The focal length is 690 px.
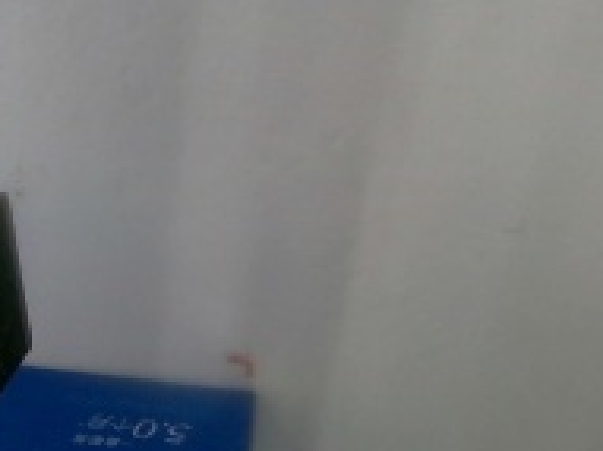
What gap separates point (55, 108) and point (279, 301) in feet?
0.312

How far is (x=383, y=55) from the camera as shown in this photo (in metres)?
0.205

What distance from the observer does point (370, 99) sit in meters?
0.209

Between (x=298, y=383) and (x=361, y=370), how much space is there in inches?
0.89

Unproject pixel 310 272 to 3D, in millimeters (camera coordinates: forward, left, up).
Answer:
(229, -3, -15)

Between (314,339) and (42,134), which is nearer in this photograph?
(42,134)

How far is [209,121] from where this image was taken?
0.693 ft

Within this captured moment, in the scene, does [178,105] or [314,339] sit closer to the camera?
[178,105]

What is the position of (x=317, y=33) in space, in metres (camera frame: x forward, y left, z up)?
(0.203, -0.005, 0.058)

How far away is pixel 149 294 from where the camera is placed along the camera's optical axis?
9.11 inches

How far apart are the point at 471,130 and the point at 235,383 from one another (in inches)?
4.64

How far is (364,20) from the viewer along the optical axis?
0.201m

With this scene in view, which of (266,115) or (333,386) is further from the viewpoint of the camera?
(333,386)

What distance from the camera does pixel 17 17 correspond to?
20.1cm

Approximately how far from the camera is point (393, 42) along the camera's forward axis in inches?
8.01

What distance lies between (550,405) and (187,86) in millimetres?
167

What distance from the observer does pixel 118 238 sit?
0.736 feet

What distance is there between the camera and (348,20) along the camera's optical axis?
0.201 m

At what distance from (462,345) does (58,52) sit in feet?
0.534

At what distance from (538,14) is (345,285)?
104 millimetres

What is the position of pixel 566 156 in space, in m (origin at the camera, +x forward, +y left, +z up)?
(0.216, -0.083, 0.022)
